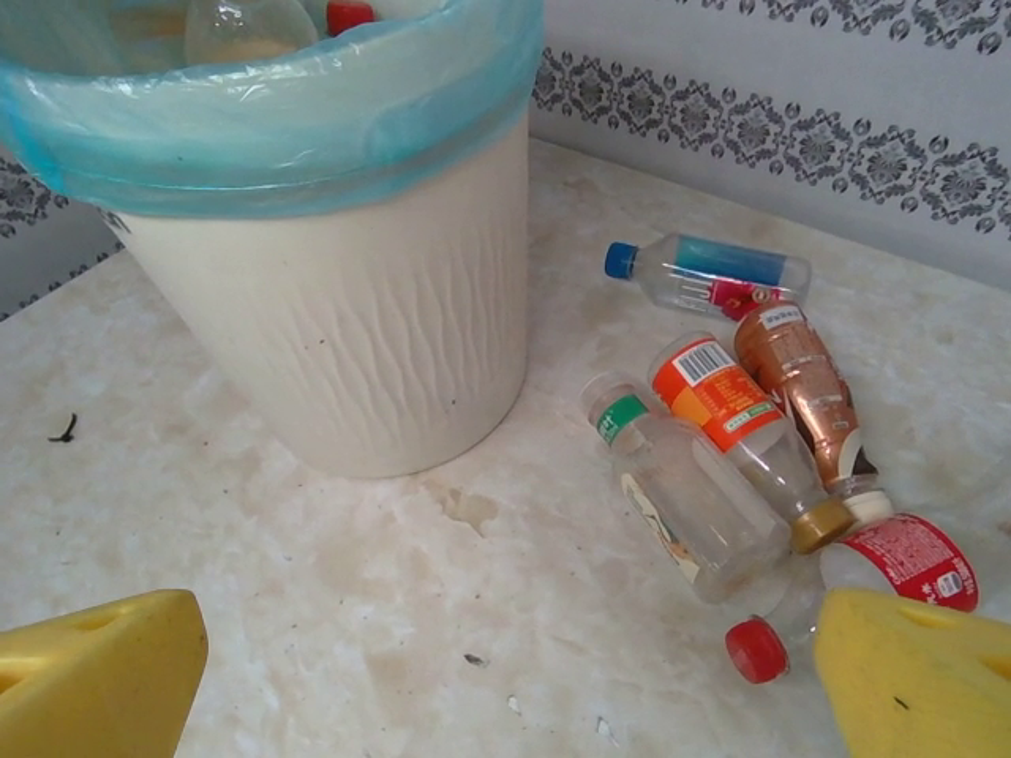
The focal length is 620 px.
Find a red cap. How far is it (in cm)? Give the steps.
Position in the image: (755, 648)
Endpoints: (733, 663), (780, 640)
Size in the image = sqrt((780 - 733)^2 + (663 - 640)^2) = 52 px
Physical size: about 2.8 cm
Depth = focal length * physical size / size in the image = 620 * 2.8 / 52 = 33.4 cm
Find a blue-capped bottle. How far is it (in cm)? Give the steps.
Position in the image: (711, 277)
Endpoints: (605, 258), (804, 294)
Size in the image = sqrt((804 - 605)^2 + (294 - 258)^2) = 202 px
Physical size: about 16.2 cm
Depth = focal length * physical size / size in the image = 620 * 16.2 / 202 = 49.7 cm
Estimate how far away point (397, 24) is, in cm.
22.1
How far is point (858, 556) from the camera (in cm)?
33.1
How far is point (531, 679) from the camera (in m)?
0.359
